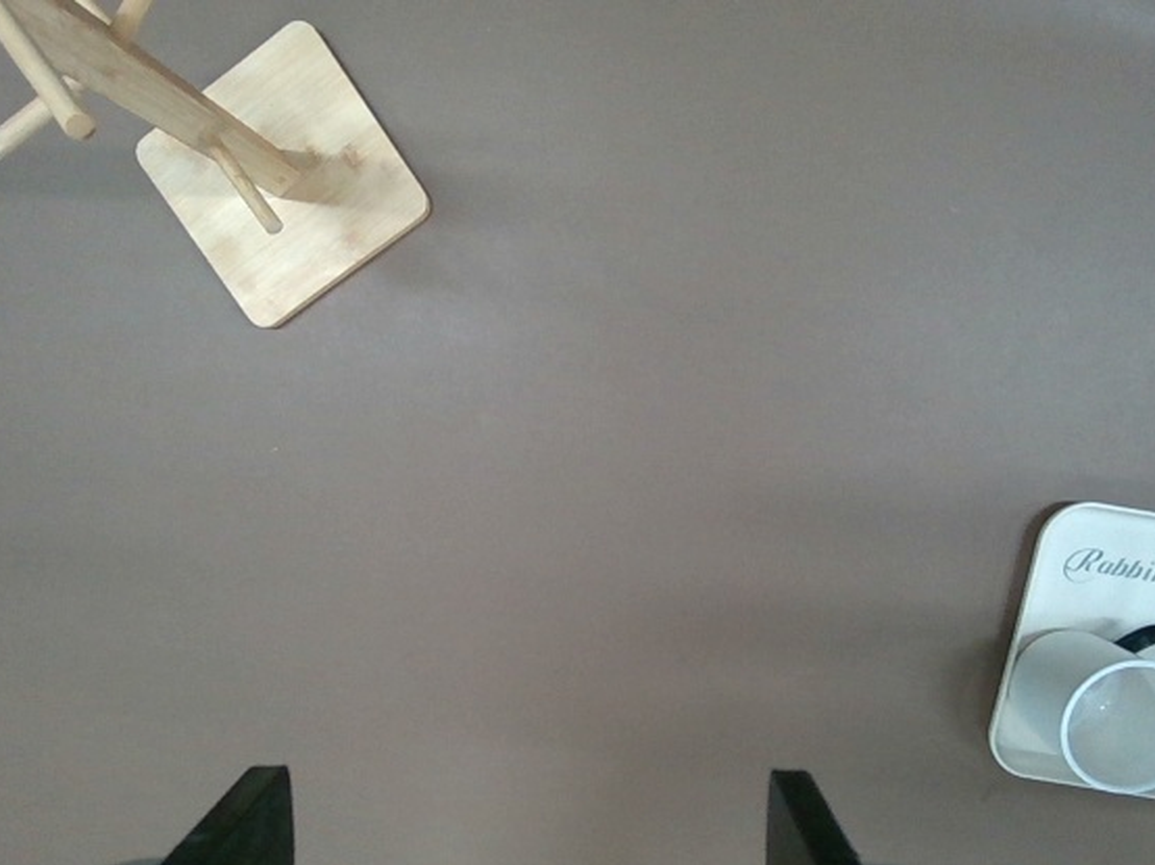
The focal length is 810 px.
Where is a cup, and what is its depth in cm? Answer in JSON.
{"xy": [1122, 713], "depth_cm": 59.5}
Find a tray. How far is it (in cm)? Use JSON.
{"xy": [1118, 572], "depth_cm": 60.9}
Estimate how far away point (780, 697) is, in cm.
63.5
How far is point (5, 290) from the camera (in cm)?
61.0
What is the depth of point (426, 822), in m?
0.661
